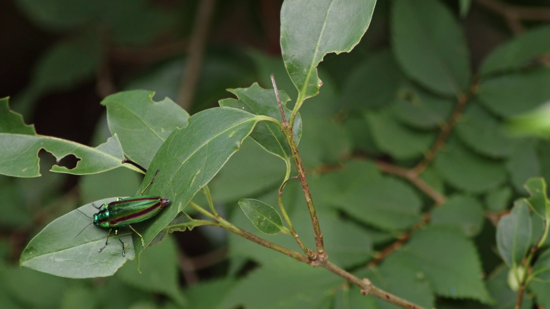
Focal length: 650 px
Give me the depth of the thin branch fork @ column 301, row 176. Answer in centimetres. 28.7 cm from the camera.
Tell me the distance between the camera and the jewel beetle @ column 127, row 213. Answer in centimetres. 30.1 cm from the camera.
What is the distance between the camera and the chewed leaf @ column 194, row 159? Answer in centimetres. That's 28.1 cm.
